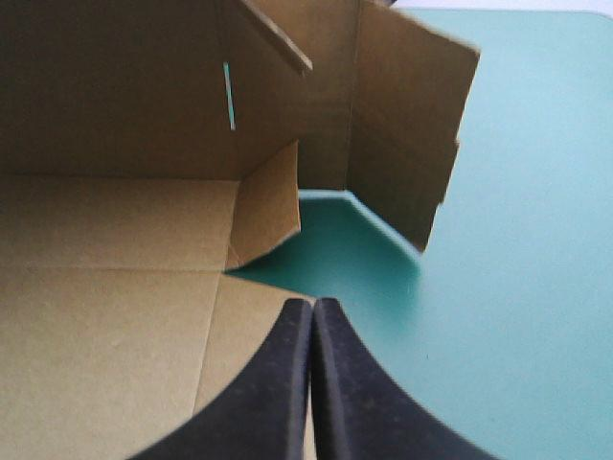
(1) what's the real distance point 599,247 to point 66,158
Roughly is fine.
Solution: about 47 centimetres
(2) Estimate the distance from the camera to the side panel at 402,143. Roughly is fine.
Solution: about 35 centimetres
